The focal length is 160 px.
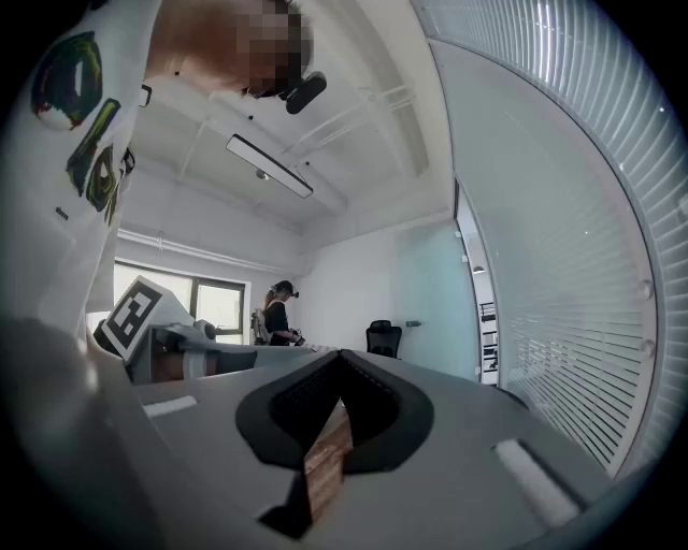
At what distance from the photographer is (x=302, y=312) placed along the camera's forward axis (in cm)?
316.5

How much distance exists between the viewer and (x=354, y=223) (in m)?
2.92

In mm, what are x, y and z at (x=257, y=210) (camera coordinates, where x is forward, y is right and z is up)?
(2852, -1699, 1236)

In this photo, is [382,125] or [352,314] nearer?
[382,125]

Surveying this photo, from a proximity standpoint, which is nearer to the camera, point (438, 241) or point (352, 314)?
point (438, 241)

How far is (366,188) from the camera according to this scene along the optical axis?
9.552 feet

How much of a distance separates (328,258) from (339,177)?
1483mm

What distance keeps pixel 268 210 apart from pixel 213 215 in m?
1.09

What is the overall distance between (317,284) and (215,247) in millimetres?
1866

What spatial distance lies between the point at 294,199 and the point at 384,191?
1691mm

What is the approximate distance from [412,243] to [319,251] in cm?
176.1

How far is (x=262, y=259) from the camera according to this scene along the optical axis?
2.78m

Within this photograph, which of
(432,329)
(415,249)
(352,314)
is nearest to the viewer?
(432,329)

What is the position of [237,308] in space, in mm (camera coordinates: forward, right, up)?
(2684, -2001, -671)

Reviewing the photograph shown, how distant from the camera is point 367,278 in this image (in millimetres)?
2505

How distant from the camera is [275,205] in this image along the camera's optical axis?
116.21 inches

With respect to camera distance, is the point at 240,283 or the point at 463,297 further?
the point at 240,283

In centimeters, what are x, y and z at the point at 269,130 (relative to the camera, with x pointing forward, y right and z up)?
(161.6, -98.4, 187.6)

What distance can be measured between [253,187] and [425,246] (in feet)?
9.74

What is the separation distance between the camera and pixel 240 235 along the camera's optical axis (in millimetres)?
2516

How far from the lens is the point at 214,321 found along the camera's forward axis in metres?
2.30

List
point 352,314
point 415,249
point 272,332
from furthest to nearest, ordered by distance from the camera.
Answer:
1. point 352,314
2. point 415,249
3. point 272,332

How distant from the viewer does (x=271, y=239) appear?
3.02m
